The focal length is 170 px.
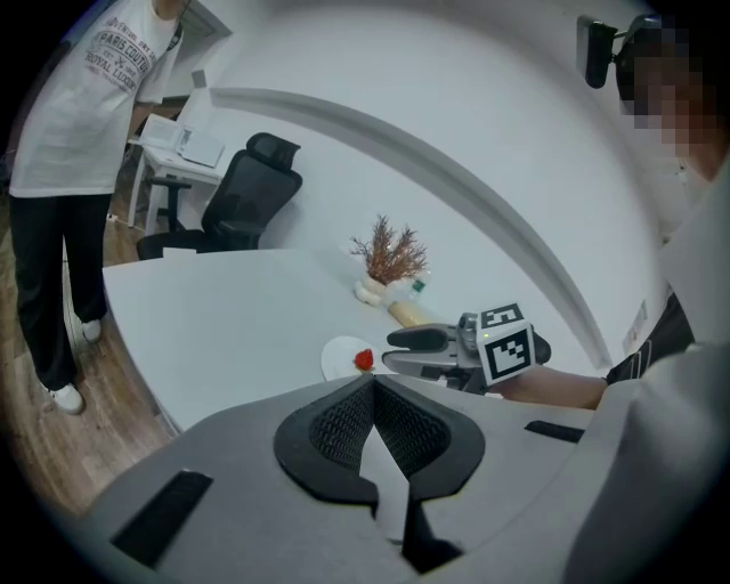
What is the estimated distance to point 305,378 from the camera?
20.3 cm

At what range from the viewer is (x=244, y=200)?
2.563ft

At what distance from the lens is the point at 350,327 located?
0.37 m

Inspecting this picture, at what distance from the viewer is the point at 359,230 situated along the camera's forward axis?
966 millimetres

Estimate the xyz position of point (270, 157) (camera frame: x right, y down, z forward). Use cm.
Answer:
(-54.7, -75.7, 75.3)

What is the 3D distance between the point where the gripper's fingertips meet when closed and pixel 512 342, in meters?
0.16

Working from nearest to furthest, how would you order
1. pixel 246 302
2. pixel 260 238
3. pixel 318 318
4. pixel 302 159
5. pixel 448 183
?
pixel 246 302 < pixel 318 318 < pixel 448 183 < pixel 302 159 < pixel 260 238

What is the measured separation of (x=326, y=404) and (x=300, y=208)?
1160 mm

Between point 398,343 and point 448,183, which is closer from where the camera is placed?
point 398,343

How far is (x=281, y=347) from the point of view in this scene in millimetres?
222

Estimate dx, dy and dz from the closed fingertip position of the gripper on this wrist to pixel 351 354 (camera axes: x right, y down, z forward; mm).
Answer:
(-36, 56, 180)

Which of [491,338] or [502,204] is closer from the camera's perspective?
[491,338]

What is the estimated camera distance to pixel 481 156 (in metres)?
0.62

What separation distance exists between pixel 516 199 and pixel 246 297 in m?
1.12

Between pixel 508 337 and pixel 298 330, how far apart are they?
0.961 feet

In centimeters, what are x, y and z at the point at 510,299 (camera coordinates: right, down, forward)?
(89.6, 4.9, 90.3)

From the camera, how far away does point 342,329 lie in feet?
1.15

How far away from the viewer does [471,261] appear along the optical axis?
89.9 cm

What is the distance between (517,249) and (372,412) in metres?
1.20

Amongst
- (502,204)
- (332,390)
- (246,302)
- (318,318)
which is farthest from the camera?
(502,204)

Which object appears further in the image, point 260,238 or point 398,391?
point 260,238

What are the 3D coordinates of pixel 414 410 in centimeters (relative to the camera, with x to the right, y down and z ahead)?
(2.2, 5.7, 7.1)

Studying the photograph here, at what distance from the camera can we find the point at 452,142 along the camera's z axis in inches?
24.99

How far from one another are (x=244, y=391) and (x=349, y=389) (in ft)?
0.45

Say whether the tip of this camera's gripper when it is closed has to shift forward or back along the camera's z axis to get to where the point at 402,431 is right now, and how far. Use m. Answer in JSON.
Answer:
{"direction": "back", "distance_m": 0.034}

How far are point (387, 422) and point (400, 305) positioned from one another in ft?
1.70

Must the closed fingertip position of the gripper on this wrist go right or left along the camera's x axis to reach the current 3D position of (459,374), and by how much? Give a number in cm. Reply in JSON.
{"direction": "right", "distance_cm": 11.0}
